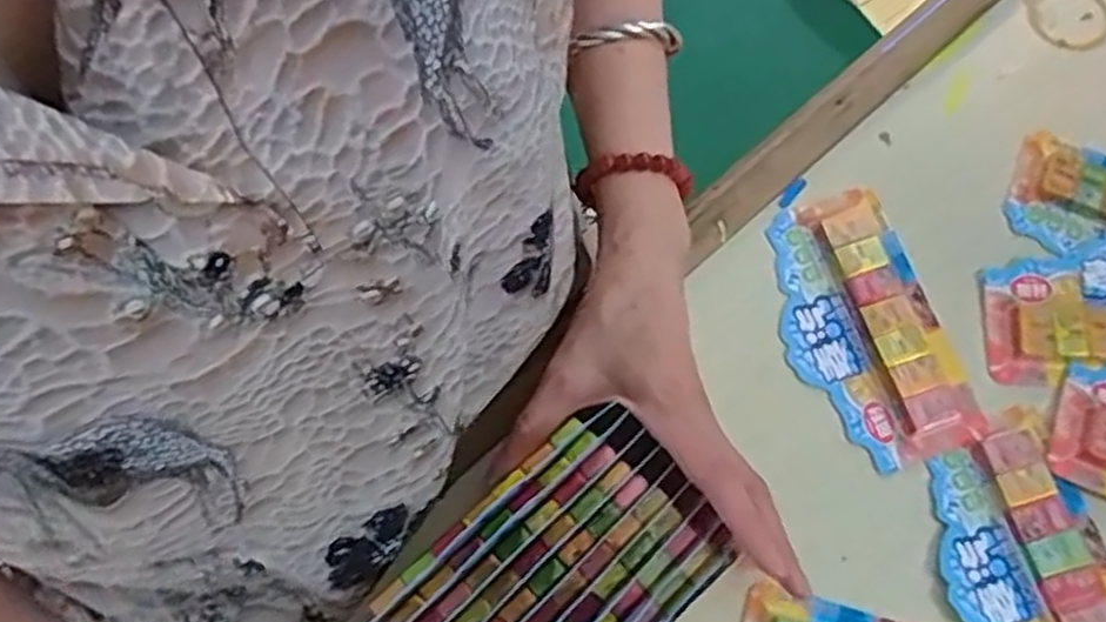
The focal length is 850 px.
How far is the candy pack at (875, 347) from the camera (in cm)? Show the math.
Edges: (787, 191), (922, 458)
Actual size ≈ 15.3 cm
Size in pixels = sqrt((922 - 787)^2 + (458 - 191)^2) = 299 px
Depth = focal length * actual size / size in pixels = 850 * 15.3 / 299 = 43.5 cm
